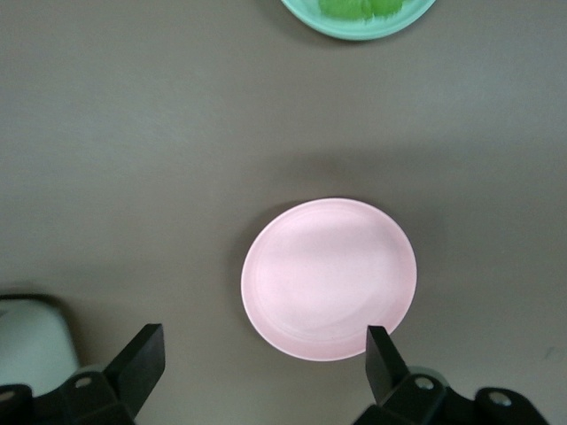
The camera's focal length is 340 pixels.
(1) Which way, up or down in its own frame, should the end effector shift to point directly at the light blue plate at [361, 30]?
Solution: It's up in the gripper's frame.
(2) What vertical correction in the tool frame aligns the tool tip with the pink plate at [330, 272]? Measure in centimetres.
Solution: Shift 2.6 cm down.
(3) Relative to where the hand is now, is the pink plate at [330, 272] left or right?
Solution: Right!
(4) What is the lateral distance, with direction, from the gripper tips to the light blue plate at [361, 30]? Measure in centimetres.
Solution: That's 8.8 cm right.
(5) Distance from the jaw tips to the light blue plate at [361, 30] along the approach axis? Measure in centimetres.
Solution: It's 21.2 cm.
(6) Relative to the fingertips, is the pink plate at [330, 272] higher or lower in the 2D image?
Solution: The pink plate at [330, 272] is higher in the 2D image.
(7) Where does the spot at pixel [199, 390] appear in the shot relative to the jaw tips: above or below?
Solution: In the shot, the spot at pixel [199, 390] is below the jaw tips.
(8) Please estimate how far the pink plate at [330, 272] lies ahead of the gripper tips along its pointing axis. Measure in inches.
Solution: Estimated 9.6 in.
